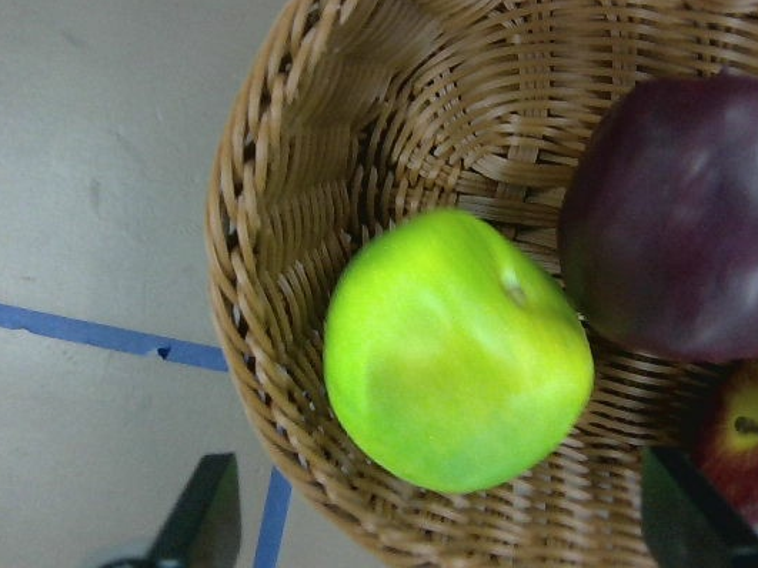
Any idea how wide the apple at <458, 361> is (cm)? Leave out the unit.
8.4

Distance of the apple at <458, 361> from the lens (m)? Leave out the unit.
0.189

